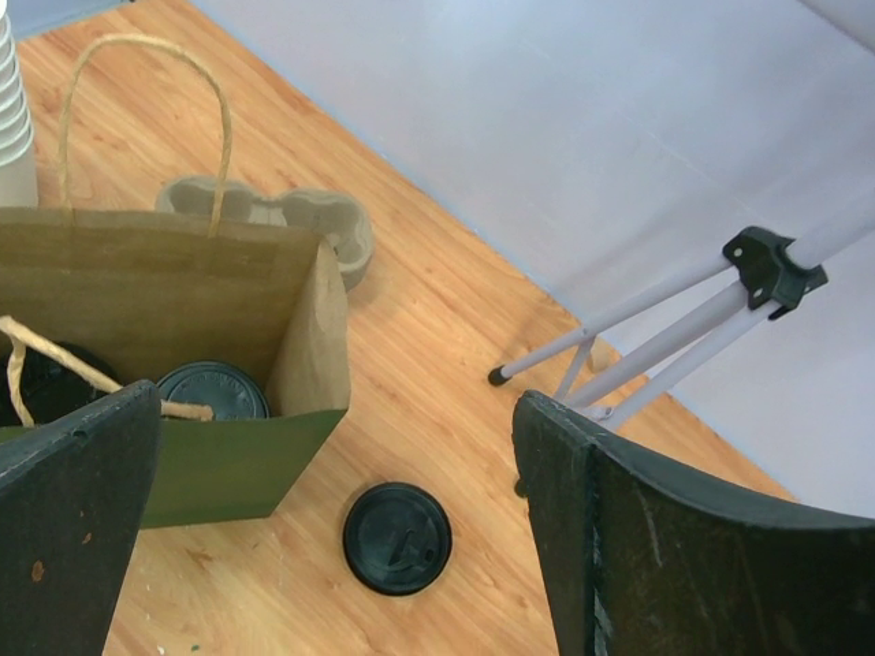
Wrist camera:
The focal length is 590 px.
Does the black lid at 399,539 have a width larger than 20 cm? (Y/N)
N.
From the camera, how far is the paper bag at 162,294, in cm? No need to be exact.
Approximately 37 cm.
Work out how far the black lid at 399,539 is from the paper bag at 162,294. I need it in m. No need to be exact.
Approximately 0.30 m.
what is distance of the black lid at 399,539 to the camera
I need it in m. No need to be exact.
Approximately 0.51 m.
